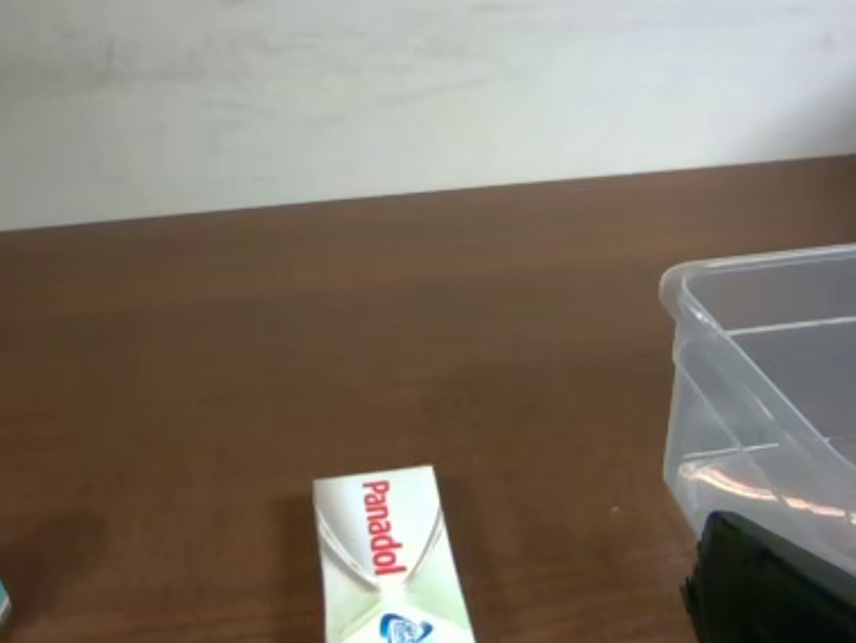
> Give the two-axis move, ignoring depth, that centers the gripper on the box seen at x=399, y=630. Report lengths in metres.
Right: 0.019m, down: 0.131m
